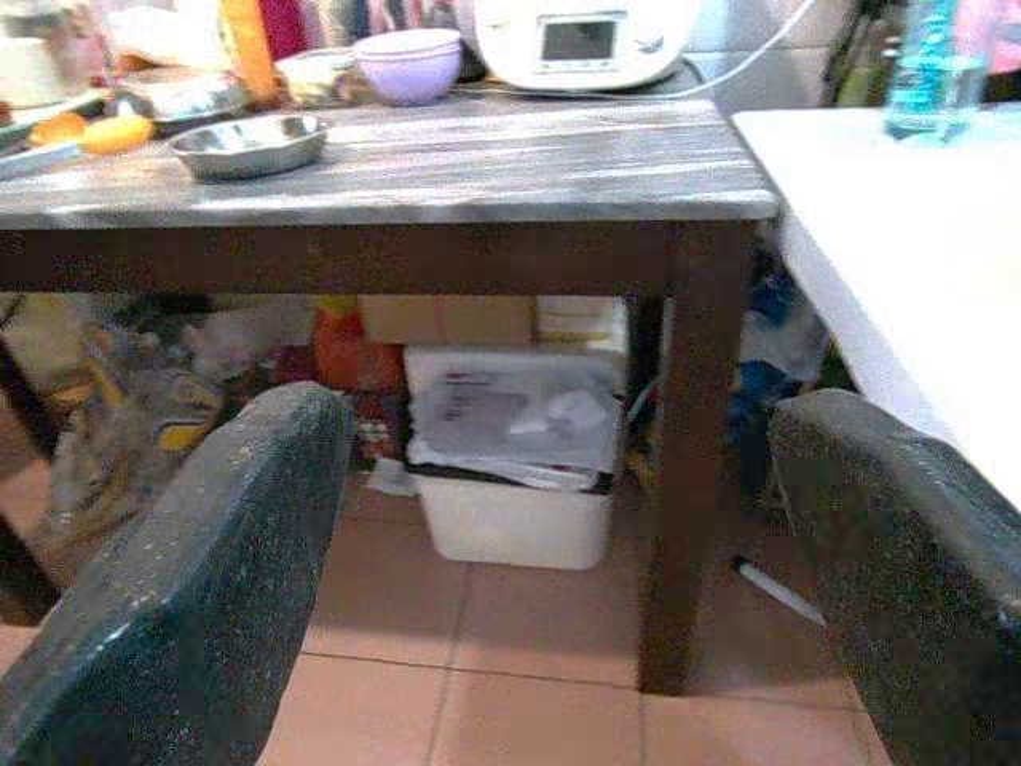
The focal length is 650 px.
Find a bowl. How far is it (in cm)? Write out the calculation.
Position in the image: (409, 67)
Edge pixels: (359, 67), (460, 67)
Span in the image = 460 − 359 = 101 px
Real span ≈ 13.0 cm
Distance = focal length × real span ÷ span in the image = 650 × 13.0 ÷ 101 = 83.7 cm
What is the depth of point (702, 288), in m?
0.539
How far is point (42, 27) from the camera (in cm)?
100.8
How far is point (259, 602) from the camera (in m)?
0.070
